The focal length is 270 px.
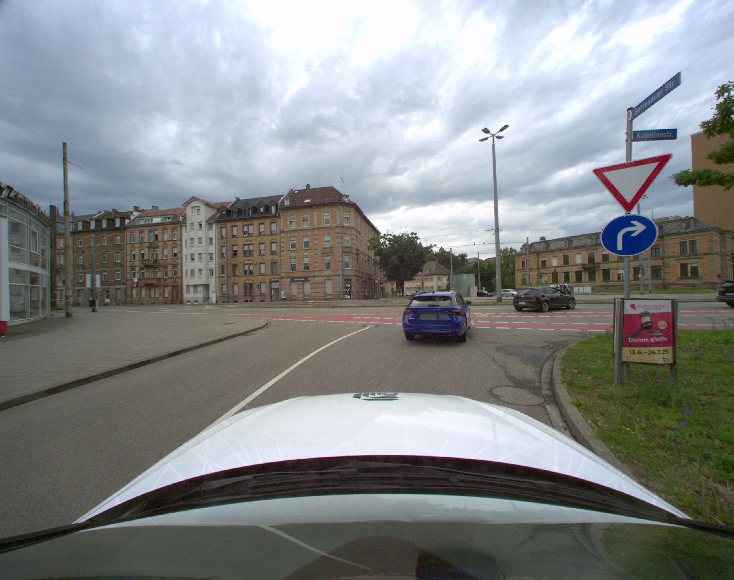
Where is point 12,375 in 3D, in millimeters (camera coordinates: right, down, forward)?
(-6942, 1652, 5307)

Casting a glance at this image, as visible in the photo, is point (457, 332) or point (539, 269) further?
point (539, 269)

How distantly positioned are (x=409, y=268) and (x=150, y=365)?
49.7 metres

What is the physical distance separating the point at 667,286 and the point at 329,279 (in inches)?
2525

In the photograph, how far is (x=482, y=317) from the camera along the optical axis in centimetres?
1366

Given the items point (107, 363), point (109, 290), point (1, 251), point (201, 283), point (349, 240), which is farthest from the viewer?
point (109, 290)

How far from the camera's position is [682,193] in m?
3.67

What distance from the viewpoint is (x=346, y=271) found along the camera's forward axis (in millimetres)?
43673

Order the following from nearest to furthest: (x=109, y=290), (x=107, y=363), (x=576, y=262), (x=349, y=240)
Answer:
(x=107, y=363) < (x=349, y=240) < (x=109, y=290) < (x=576, y=262)

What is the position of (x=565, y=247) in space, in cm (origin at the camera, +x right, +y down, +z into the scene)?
(305, -63, 433)

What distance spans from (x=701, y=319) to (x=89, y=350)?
67.3ft

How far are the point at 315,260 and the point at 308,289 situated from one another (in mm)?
4718

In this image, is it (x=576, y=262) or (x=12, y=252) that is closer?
(x=12, y=252)

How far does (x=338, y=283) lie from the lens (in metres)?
43.3

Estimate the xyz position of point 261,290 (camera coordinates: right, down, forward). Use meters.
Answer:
(-18.67, 0.34, 46.41)

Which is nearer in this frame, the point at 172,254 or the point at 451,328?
the point at 451,328

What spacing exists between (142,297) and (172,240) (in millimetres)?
12423

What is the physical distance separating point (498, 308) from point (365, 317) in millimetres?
9140

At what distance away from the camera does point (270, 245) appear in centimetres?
4597

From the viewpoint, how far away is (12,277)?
36.7ft

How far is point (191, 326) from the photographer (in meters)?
14.2

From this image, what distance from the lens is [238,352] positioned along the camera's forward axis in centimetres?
744

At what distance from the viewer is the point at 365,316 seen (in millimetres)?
16420
